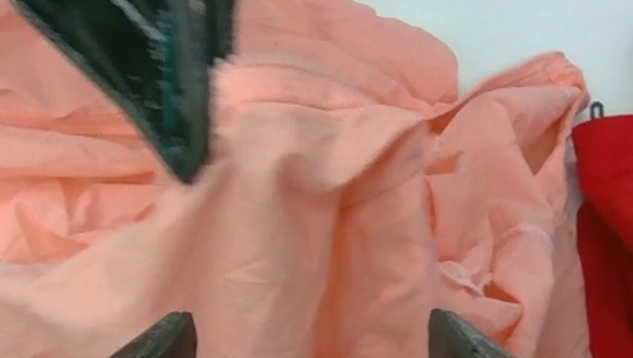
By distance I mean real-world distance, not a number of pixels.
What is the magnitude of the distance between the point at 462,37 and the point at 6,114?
0.34 m

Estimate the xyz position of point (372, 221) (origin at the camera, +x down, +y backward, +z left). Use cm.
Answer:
(1.4, -20.3, -1.8)

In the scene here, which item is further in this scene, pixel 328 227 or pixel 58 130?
pixel 58 130

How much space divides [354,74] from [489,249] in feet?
0.48

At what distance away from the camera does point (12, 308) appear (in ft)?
0.65

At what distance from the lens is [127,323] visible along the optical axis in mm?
184

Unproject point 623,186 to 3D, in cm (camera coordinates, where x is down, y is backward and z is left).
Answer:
(0.5, -37.8, -18.2)

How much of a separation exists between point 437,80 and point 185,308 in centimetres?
30.7

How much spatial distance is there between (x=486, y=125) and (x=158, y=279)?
9.23 inches

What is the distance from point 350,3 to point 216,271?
0.32 metres

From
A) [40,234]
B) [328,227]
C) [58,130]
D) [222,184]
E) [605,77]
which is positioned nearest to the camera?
[222,184]

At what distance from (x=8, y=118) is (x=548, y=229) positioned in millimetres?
324

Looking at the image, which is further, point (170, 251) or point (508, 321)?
point (508, 321)

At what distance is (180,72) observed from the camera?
0.554 feet

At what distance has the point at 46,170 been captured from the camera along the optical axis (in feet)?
1.23

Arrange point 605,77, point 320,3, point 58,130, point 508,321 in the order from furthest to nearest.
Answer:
point 605,77 > point 320,3 > point 58,130 > point 508,321

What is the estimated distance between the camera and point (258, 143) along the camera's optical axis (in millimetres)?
170

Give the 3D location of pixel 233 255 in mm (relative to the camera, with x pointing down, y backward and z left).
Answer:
(22, -180, 23)

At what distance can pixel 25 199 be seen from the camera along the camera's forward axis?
0.37m

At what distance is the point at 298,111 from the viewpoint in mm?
172

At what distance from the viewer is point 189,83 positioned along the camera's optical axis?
16.9 centimetres

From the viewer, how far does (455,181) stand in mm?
322

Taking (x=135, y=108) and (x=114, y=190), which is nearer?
(x=135, y=108)
